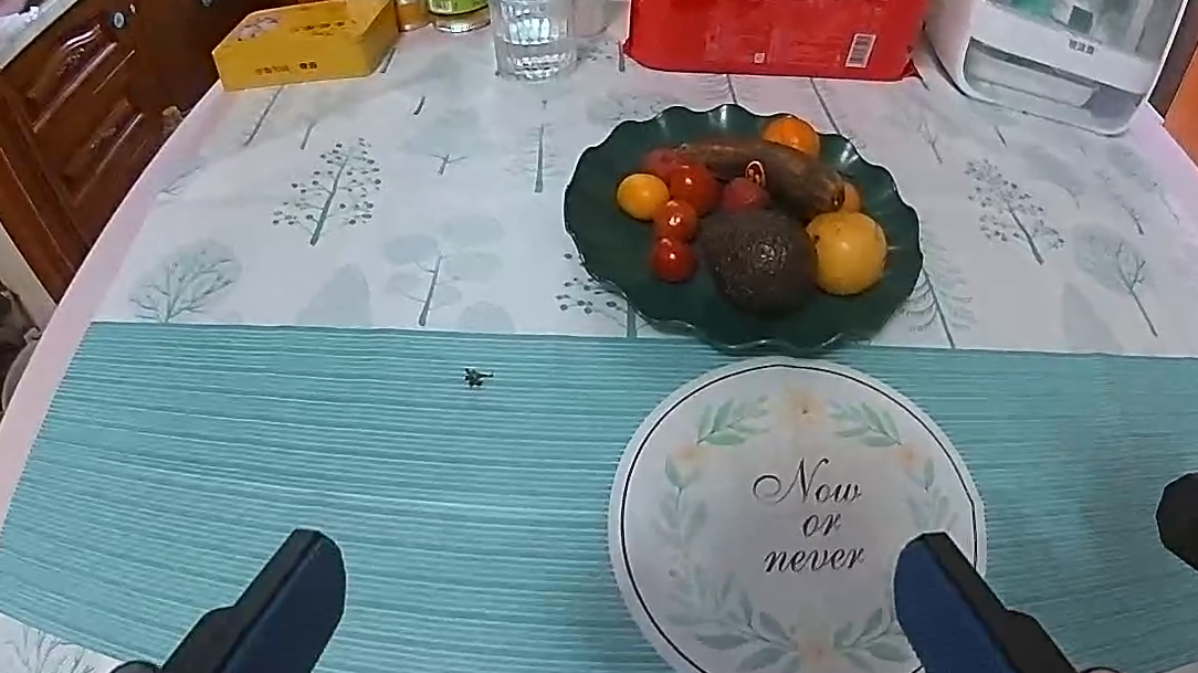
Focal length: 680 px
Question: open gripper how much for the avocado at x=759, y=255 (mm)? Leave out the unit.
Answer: 61

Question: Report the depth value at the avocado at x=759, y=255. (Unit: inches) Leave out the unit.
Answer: 15

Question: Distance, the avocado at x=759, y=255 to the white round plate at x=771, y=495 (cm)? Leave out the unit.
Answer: 13

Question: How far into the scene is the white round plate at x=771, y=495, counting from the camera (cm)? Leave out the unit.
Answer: 34

